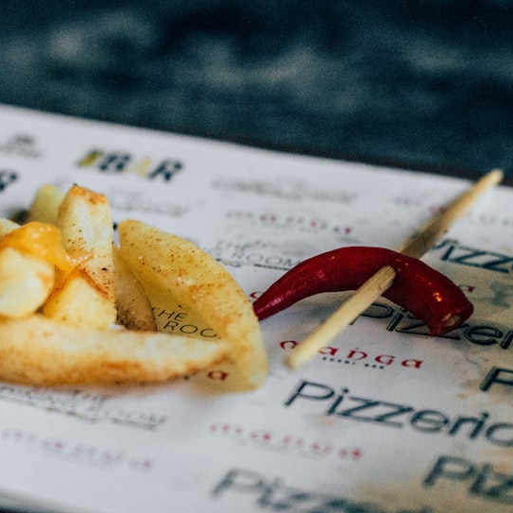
Kindly provide the distance between the fried potato wedge located at (x=58, y=348) and the wooden toothpick located at (x=389, y=272). In centimetres, please. 11.2 cm
How far does the camera sit from the fried potato wedge located at (x=58, y=348), in centimetres? 45.2 cm
Give me the depth of the red chili pepper located at (x=363, y=266). In centimetres, please. 50.5 cm
Jaw opening for the wooden toothpick located at (x=389, y=272), in centimetres? 0.3 cm
Could a parallel gripper set to 4 cm close around the red chili pepper located at (x=363, y=266)? Yes
